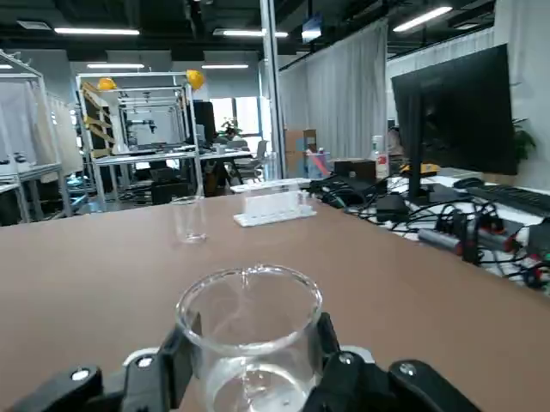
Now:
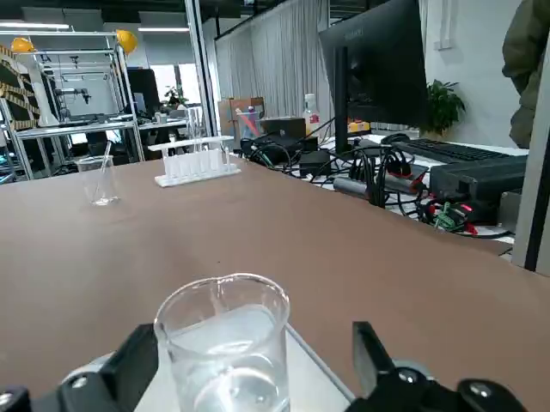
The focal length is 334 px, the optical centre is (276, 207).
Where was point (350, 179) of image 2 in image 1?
[437, 232]
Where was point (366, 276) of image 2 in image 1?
[486, 349]
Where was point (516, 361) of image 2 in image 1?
out of view
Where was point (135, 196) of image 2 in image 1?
[219, 234]
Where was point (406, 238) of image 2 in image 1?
[518, 306]
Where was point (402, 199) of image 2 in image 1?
[499, 258]
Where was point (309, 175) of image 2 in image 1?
[389, 222]
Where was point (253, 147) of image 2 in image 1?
[326, 188]
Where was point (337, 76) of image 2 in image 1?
[411, 122]
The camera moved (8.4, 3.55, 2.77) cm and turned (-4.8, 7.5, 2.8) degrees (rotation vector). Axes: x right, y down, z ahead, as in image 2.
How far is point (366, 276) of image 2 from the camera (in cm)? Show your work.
Same point in image 1: (486, 349)
Lens distortion: small
Without the rotation = (486, 349) rotated by (4.8, -7.5, -2.8) degrees = (430, 300)
Parallax in x = 430 - 366 = 64 px
Pixels from centre = 430 - 276 = 154 px
Depth = (focal length · move right - pixels from centre · move ahead) / parallax = (334 · 8.4 - 154 · 2.77) / 64 = (2805.6 - 426.58) / 64 = 2379.02 / 64 = 37.2 cm
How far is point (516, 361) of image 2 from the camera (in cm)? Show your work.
Same point in image 1: out of view, so can't triangulate
Depth ≈ 23.9 cm
